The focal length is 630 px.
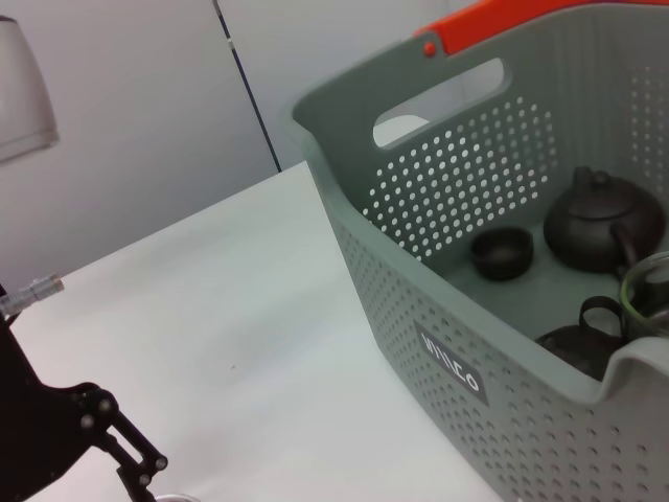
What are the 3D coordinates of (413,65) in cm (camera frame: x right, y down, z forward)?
(4.8, -12.6, 42.1)

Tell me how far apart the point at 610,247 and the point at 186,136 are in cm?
53.8

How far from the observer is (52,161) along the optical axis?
2.477 ft

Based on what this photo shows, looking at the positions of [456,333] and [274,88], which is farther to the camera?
[274,88]

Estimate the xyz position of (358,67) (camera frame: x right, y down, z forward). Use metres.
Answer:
(0.011, -0.119, 0.404)

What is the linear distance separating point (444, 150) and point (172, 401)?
0.280 metres

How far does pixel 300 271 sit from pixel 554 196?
23.0 cm

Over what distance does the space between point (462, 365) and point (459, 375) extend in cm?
1.2

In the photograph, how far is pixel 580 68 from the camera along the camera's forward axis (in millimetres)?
460

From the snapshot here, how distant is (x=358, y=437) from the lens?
1.337ft

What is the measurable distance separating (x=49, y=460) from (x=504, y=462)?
216 millimetres

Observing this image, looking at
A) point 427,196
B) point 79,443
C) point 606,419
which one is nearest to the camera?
point 606,419

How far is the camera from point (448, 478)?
0.364 m

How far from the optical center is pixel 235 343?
52.5 cm

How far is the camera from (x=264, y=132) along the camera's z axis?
32.59 inches

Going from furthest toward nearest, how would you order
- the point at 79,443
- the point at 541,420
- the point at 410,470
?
1. the point at 410,470
2. the point at 79,443
3. the point at 541,420

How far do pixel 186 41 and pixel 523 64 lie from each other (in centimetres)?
44.3

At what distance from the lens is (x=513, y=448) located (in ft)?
0.924

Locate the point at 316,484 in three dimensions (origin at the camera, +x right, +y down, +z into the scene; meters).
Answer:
(-0.015, 0.140, 0.388)

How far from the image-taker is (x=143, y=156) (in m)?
0.787

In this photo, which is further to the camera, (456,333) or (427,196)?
(427,196)

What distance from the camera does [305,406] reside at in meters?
0.443

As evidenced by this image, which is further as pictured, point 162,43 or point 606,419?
point 162,43
